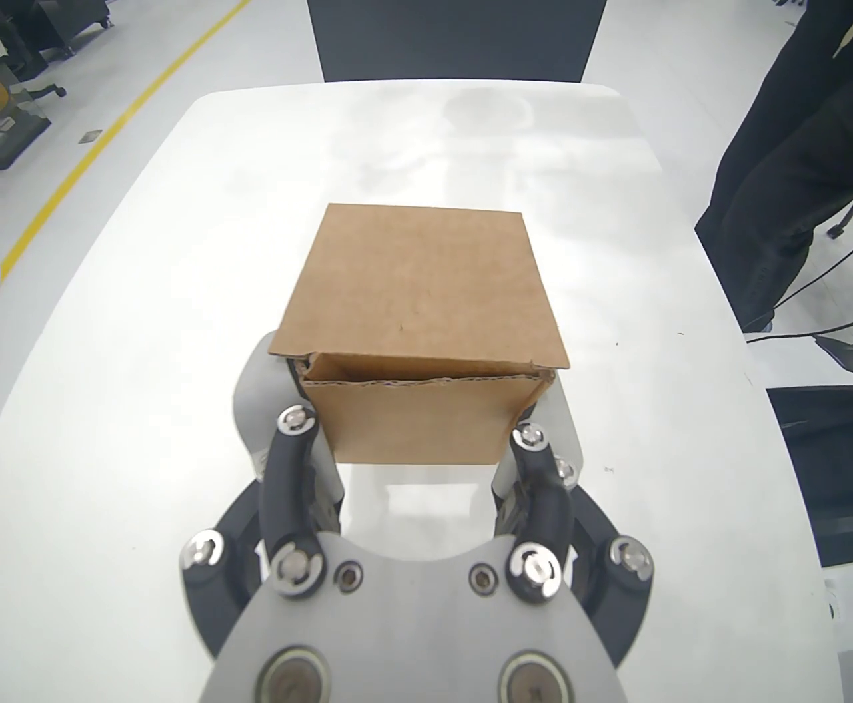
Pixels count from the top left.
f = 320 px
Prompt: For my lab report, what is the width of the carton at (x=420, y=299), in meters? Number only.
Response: 0.082

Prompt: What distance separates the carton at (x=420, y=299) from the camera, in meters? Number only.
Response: 0.100

